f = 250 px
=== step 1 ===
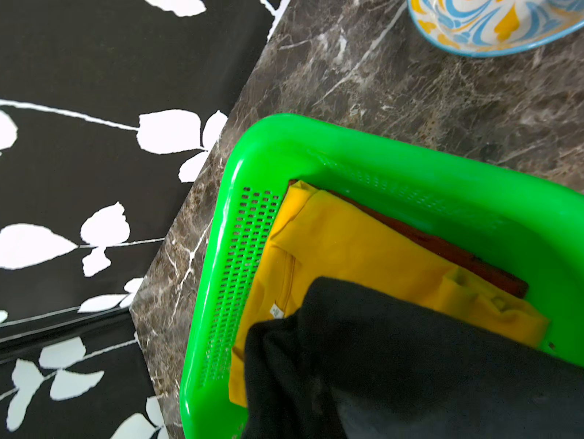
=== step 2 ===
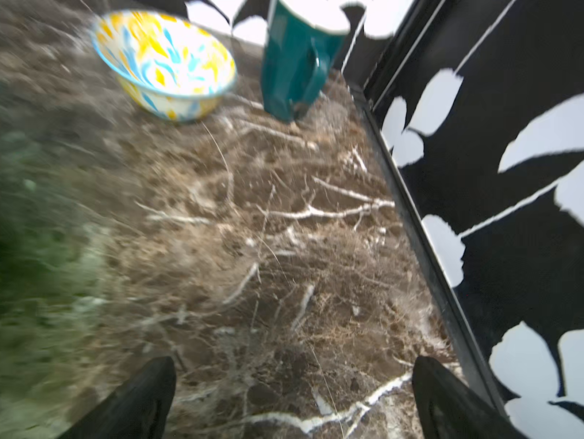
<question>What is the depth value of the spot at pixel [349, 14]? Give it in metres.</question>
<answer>0.414 m</answer>
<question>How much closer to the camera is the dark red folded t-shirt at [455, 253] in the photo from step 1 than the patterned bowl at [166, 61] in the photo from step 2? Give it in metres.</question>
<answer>0.084 m</answer>
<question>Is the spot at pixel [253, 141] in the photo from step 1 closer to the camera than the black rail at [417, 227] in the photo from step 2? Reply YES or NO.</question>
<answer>YES</answer>
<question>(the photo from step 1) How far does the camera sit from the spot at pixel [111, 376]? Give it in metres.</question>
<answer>0.551 m</answer>
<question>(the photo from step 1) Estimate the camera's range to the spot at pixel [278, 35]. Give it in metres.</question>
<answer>0.305 m</answer>
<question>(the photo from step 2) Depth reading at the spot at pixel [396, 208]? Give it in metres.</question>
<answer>0.316 m</answer>
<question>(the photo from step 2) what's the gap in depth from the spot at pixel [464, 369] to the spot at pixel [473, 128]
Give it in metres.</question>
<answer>0.094 m</answer>
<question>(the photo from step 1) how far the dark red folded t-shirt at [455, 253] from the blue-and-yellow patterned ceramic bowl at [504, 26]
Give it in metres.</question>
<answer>0.151 m</answer>
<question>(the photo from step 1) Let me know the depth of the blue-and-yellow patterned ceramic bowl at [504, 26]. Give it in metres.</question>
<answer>0.174 m</answer>
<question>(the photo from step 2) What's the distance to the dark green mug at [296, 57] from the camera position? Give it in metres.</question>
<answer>0.256 m</answer>
